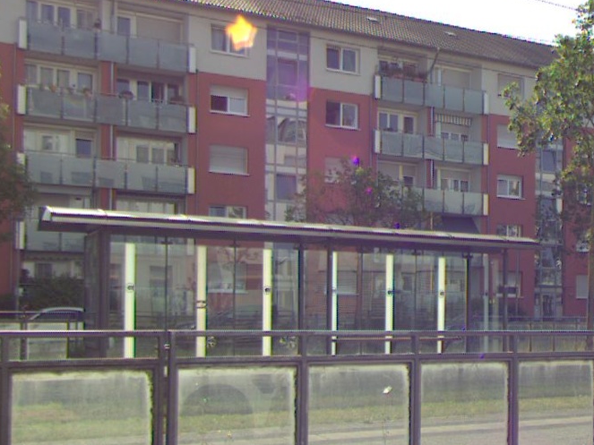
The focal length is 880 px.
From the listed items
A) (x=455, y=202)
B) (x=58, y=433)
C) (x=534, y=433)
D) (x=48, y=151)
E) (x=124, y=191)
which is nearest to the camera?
(x=534, y=433)

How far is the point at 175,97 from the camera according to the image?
41.0 m

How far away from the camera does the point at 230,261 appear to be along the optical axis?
41767mm

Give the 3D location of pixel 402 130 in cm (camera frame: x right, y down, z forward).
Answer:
(544, -453, 4513)

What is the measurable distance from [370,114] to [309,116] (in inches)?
130

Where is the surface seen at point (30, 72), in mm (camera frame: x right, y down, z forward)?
(-10956, -5971, 40097)

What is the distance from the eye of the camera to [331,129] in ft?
144

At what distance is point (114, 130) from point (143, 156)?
1.63 m

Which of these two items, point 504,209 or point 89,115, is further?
point 504,209

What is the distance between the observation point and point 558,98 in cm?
1848

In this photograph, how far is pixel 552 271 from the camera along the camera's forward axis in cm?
4910

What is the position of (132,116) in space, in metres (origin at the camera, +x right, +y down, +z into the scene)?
(-6.90, -4.31, 40.05)

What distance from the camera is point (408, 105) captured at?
1844 inches

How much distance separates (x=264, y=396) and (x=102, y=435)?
3907 millimetres

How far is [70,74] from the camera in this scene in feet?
134

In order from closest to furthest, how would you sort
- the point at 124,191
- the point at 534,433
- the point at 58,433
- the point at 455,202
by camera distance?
the point at 534,433
the point at 58,433
the point at 124,191
the point at 455,202

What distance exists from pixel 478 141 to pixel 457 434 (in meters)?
41.6

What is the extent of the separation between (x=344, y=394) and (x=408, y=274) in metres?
34.0

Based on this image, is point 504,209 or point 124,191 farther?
point 504,209

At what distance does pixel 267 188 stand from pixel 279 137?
357 cm

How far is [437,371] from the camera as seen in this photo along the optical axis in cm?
1557

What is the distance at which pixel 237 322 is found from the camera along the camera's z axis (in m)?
4.60
